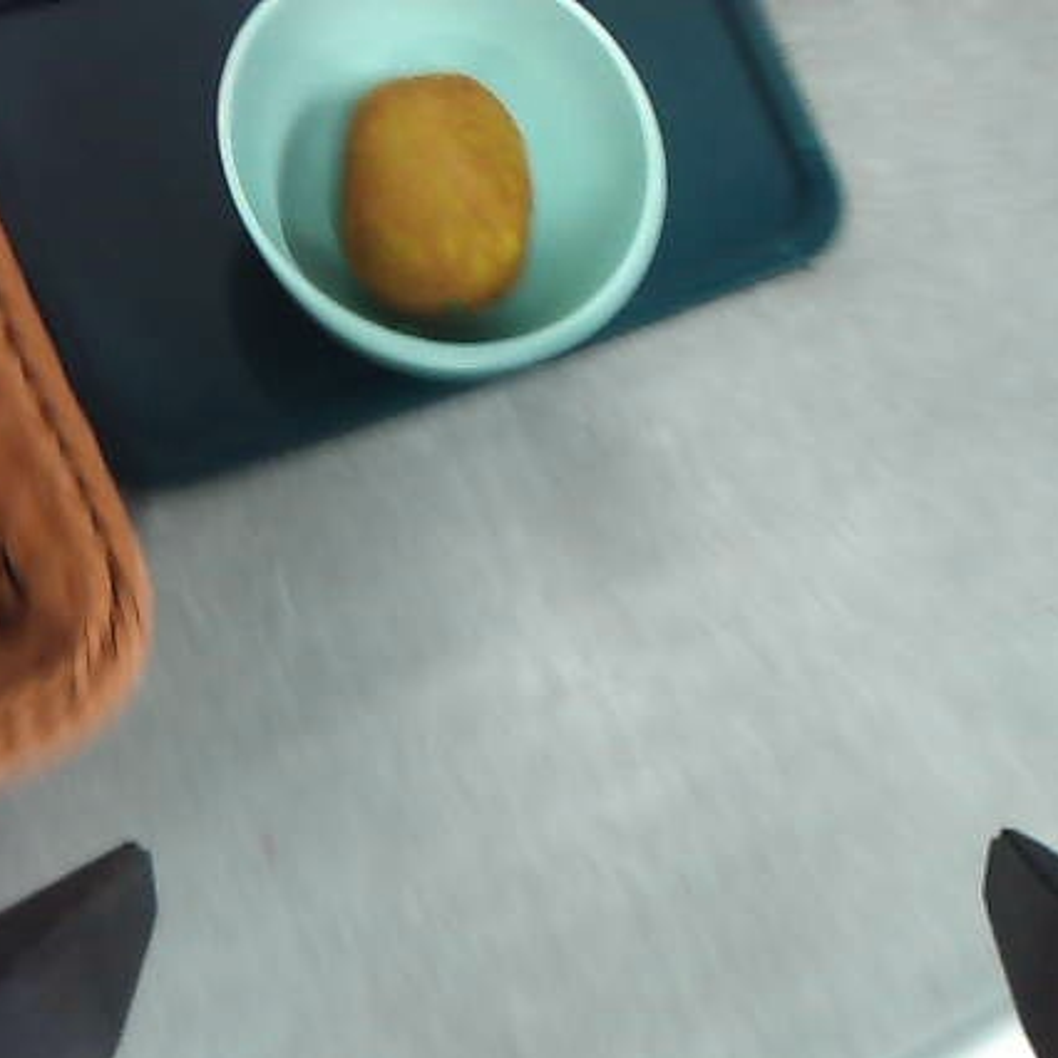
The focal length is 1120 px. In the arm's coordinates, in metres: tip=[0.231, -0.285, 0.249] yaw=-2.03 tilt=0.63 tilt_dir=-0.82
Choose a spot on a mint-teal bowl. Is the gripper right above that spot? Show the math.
Mint-teal bowl: pixel (304, 60)
Going straight down, the gripper lands at: (395, 860)
Gap right in the picture ≈ -0.036 m
Gap up in the picture ≈ 0.226 m
Picture right, in the arm's axes = (cos(yaw), sin(yaw)) = (cos(-2.03), sin(-2.03)) = (-0.443, -0.896)
Picture up, in the arm's axes = (-sin(yaw), cos(yaw)) = (0.896, -0.443)
Move = gap right × picture right + gap up × picture up = -0.036 × (-0.443, -0.896) + 0.226 × (0.896, -0.443) = (0.218, -0.068) m
Target = tip + move = (0.231, -0.285) + (0.218, -0.068) = (0.449, -0.353) m
Length of the move = √(0.218² + (-0.068)²) = 0.228 m
Lined up (within 0.02 m)? 0.228 ≥ 0.02, so no
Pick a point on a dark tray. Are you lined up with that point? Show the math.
Dark tray: pixel (199, 371)
Going straight down, the gripper lands at: (395, 860)
Gap right in the picture ≈ -0.062 m
Gap up in the picture ≈ 0.144 m
Picture right, in the arm's axes = (cos(yaw), sin(yaw)) = (cos(-2.03), sin(-2.03)) = (-0.443, -0.896)
Picture up, in the arm's axes = (-sin(yaw), cos(yaw)) = (0.896, -0.443)
Move = gap right × picture right + gap up × picture up = -0.062 × (-0.443, -0.896) + 0.144 × (0.896, -0.443) = (0.156, -0.008) m
Target = tip + move = (0.231, -0.285) + (0.156, -0.008) = (0.387, -0.293) m
Length of the move = √(0.156² + (-0.008)²) = 0.156 m
Lined up (within 0.02 m)? 0.156 ≥ 0.02, so no
